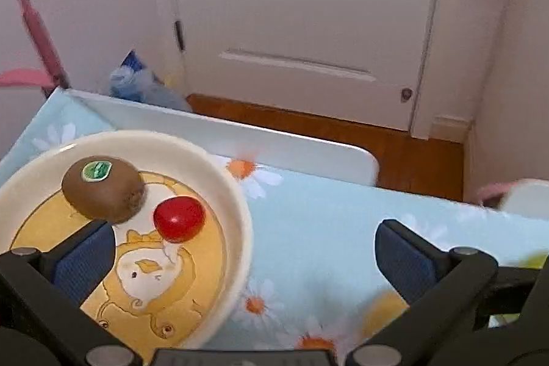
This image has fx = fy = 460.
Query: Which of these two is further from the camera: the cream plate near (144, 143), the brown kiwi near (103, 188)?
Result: cream plate
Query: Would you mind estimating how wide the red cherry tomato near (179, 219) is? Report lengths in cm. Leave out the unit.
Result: 3.6
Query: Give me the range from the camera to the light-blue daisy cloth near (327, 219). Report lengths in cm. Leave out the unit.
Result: 31.3
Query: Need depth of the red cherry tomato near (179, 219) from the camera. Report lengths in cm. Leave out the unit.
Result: 29.1
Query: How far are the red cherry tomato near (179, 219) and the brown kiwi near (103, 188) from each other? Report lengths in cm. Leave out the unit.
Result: 5.7
